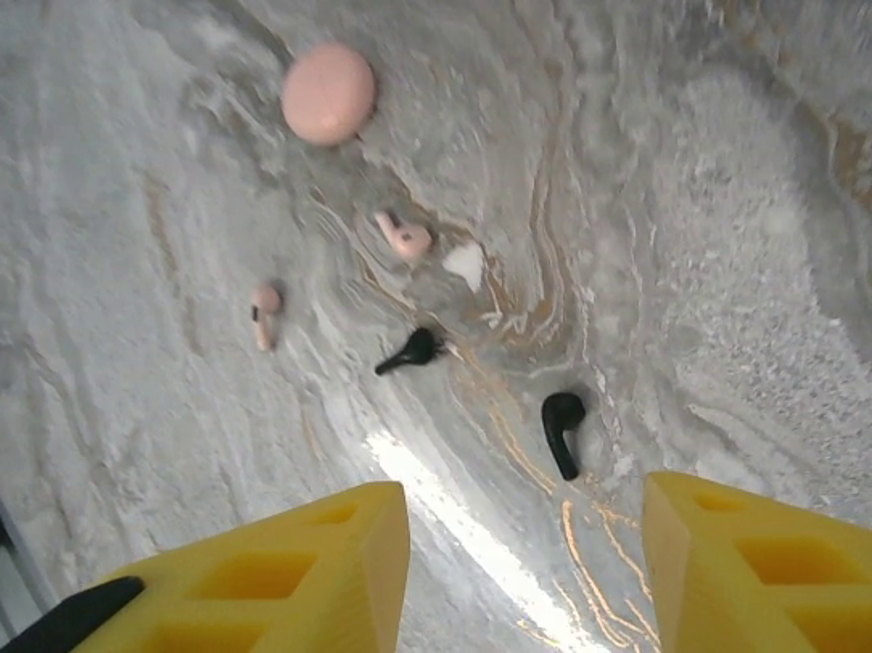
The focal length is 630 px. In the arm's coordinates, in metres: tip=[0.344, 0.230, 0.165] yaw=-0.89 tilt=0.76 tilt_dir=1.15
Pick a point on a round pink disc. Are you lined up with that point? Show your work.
Round pink disc: pixel (329, 92)
Going straight down, the gripper lands at: (684, 446)
Offset right in the picture ≈ -0.148 m
Offset up in the picture ≈ 0.161 m
Picture right, in the arm's axes = (cos(yaw), sin(yaw)) = (cos(-0.89), sin(-0.89)) = (0.629, -0.777)
Picture up, in the arm's axes = (-sin(yaw), cos(yaw)) = (0.777, 0.629)
Move = offset right * picture right + offset up * picture up = -0.148 * (0.629, -0.777) + 0.161 * (0.777, 0.629) = (0.032, 0.216) m
New position = tip + move = (0.344, 0.230) + (0.032, 0.216) = (0.376, 0.446) m
Length of the move = sqrt(0.032^2 + 0.216^2) = 0.218 m
Lined up (within 0.02 m)? 0.218 >= 0.02, so no
